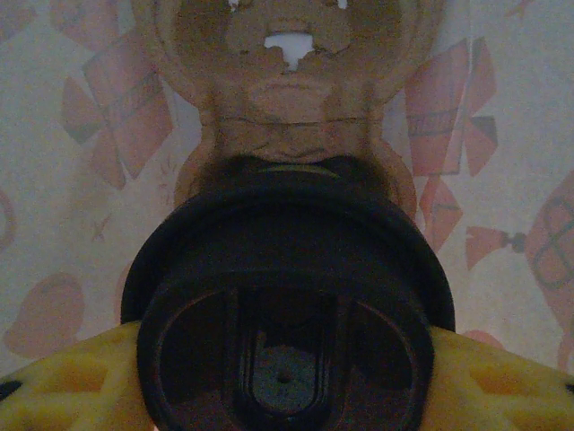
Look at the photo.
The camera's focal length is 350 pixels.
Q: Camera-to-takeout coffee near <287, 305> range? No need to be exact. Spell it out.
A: Eight centimetres.
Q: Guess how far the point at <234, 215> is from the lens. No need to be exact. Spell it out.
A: Eight centimetres.
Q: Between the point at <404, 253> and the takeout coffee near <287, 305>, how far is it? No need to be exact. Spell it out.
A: Three centimetres.
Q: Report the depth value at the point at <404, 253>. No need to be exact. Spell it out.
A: Eight centimetres.
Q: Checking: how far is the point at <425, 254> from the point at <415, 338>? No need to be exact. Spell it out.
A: Two centimetres.
